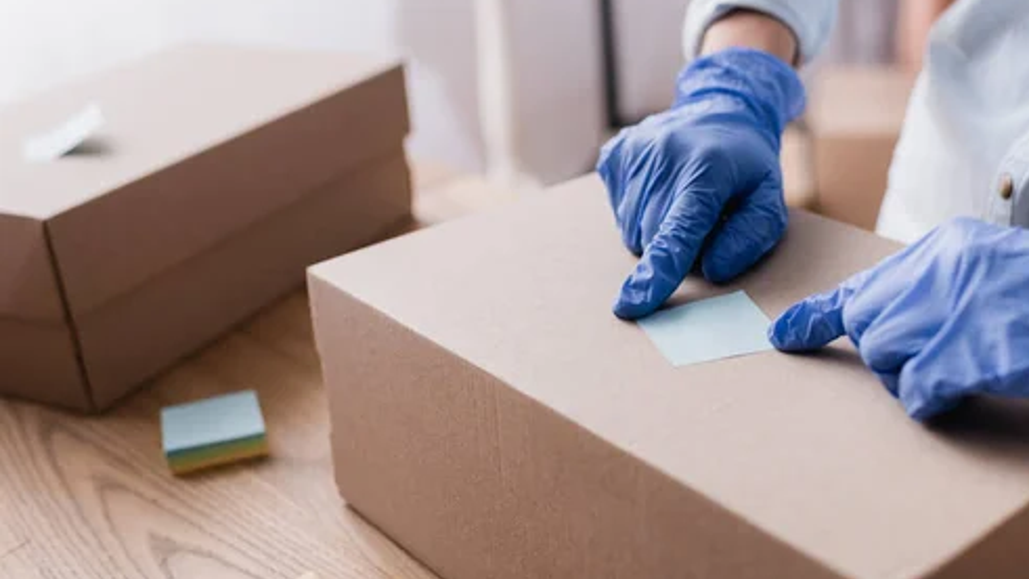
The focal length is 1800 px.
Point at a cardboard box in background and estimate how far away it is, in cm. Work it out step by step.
Position in the image: (856, 137)
Endpoints: (843, 221), (864, 66)
Span in pixels = √((864 - 843)² + (221 - 66)²) = 156 px
Actual span ≈ 13.0 cm
Depth = focal length × actual span / span in pixels = 1800 × 13.0 / 156 = 150.0 cm
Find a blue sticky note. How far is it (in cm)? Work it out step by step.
Position in the image: (709, 330)
Endpoints: (646, 334), (768, 324)
Span in pixels = √((768 - 646)² + (334 - 324)²) = 122 px
Actual span ≈ 5.9 cm
Depth = focal length × actual span / span in pixels = 1800 × 5.9 / 122 = 87.0 cm
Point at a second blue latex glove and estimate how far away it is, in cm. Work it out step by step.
Position in the image: (703, 175)
Endpoints: (631, 317), (763, 53)
Span in pixels = √((763 - 631)² + (317 - 53)²) = 295 px
Actual span ≈ 15.8 cm
Depth = focal length × actual span / span in pixels = 1800 × 15.8 / 295 = 96.4 cm
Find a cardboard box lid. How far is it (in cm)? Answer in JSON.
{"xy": [730, 405], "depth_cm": 80.2}
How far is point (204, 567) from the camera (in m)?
0.920
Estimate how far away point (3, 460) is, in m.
1.029
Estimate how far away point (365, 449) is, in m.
0.938
